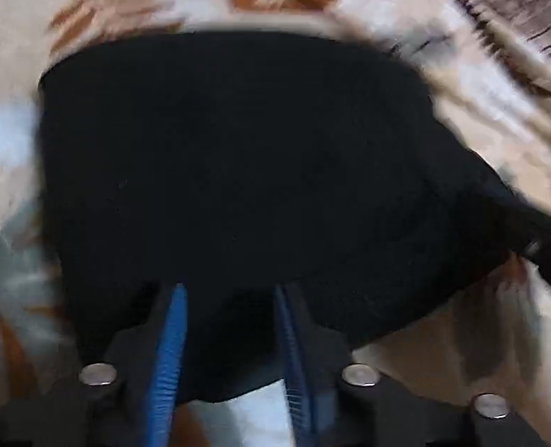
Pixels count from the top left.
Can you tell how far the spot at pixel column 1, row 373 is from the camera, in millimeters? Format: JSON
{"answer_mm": 113}

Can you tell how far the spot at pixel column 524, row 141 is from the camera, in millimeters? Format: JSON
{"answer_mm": 331}

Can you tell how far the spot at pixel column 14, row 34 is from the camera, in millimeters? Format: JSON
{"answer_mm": 192}

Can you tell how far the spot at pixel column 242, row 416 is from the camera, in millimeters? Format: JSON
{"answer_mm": 145}

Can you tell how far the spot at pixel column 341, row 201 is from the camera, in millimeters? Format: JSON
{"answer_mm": 159}

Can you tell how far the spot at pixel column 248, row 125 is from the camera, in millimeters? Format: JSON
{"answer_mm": 160}

